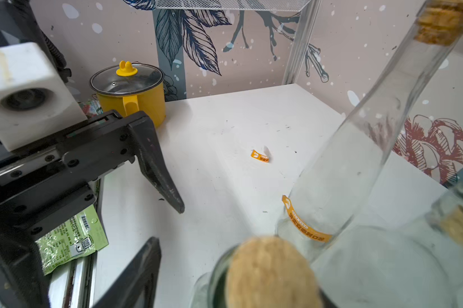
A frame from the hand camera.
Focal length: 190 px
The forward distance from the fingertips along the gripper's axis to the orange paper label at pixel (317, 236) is 10.1 cm.
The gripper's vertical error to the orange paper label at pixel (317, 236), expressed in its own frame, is 12.3 cm down.
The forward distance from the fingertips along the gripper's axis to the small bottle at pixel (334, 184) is 9.8 cm.
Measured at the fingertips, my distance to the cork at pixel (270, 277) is 5.2 cm.
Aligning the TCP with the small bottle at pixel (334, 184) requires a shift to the right.
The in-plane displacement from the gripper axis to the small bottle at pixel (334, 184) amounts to 12.7 cm right and 4.4 cm down.
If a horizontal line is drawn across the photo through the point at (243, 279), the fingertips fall above it.
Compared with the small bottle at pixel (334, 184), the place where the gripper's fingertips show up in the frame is lower.
